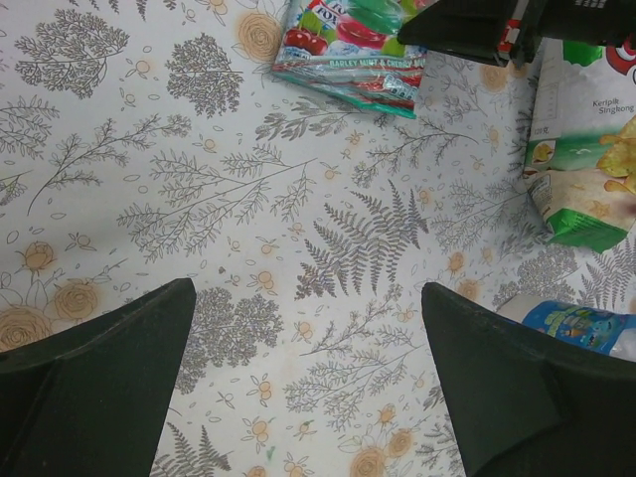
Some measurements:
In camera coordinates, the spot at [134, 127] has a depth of 28.8 cm.
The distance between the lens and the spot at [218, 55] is 30.9 cm.
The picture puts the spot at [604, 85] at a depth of 37.1 cm.
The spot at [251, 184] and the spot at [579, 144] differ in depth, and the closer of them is the spot at [251, 184].
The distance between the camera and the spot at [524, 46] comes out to 26.9 cm.
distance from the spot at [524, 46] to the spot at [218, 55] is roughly 22.7 cm
